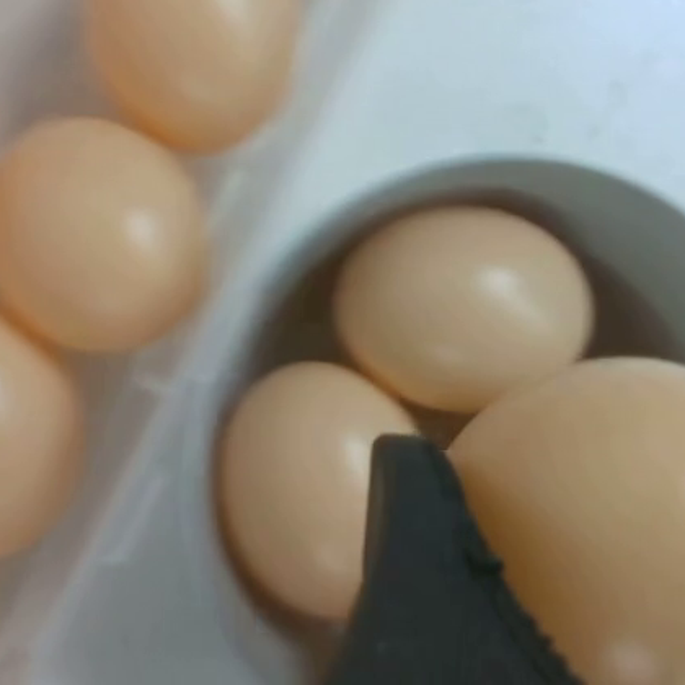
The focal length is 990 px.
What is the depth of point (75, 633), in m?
0.240
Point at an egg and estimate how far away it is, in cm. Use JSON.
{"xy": [462, 302], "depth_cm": 19.7}
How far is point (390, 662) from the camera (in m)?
0.066
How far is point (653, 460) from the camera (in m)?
0.097
